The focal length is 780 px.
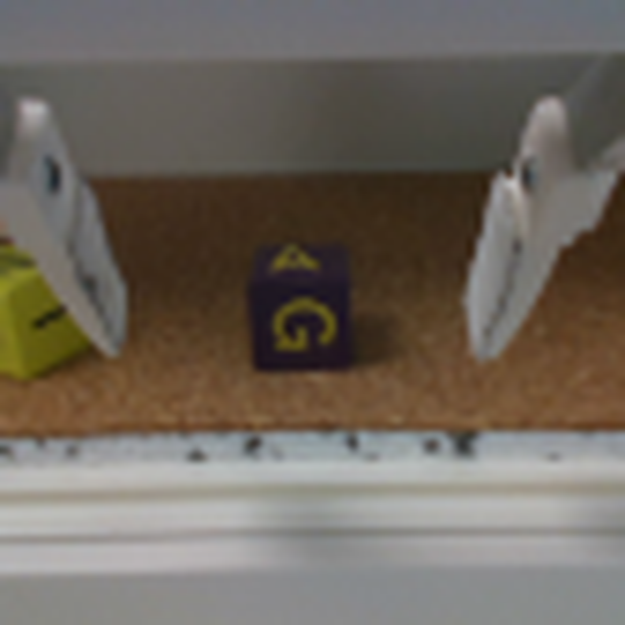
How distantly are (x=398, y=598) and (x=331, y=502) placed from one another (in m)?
0.034

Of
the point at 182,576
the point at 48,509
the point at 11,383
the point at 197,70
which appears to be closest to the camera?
the point at 182,576

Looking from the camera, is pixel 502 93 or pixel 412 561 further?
pixel 502 93

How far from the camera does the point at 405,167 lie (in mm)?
525

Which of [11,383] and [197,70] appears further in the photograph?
[197,70]

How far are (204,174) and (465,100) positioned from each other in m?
0.177

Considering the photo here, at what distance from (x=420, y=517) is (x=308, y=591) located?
3.8cm

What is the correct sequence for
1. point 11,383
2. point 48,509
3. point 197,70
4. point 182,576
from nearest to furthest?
point 182,576, point 48,509, point 11,383, point 197,70

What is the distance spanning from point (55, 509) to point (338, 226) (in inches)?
8.98

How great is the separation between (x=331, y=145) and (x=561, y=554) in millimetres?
363

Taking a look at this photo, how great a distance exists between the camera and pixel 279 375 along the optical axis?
270 millimetres

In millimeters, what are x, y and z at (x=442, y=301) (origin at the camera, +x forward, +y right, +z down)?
(325, 51, -5)

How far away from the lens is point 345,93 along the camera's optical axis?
512 millimetres

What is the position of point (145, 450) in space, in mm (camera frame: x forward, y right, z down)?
(247, -55, 43)

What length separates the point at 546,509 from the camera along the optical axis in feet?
0.744

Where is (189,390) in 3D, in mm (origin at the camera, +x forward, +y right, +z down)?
(263, -44, 26)

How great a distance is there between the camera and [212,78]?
1.671 ft

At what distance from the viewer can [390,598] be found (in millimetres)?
211

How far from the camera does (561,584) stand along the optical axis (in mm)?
210

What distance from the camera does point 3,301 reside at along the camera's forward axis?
254 mm

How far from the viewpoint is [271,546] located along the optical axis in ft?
0.706

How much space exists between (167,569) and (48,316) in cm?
10.6

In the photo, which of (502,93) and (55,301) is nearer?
(55,301)
